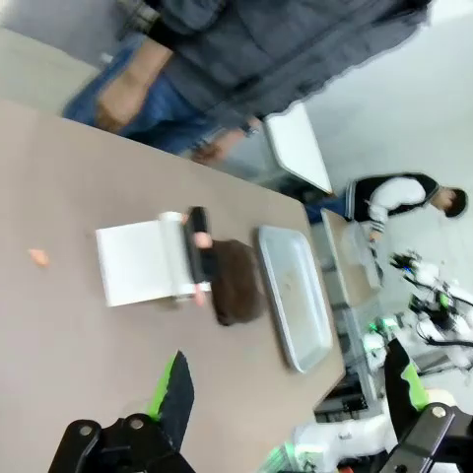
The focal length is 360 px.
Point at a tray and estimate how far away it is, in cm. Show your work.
Position in the image: (295, 291)
Edges: (278, 228), (315, 365)
Apparent size = √((315 - 278)² + (365 - 228)²) = 142 px
Real size ≈ 36.6 cm
Depth = focal length · real size / apparent size = 360 · 36.6 / 142 = 92.8 cm
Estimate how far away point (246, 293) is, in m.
0.696
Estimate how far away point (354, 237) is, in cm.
261.3
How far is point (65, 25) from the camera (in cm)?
127.2
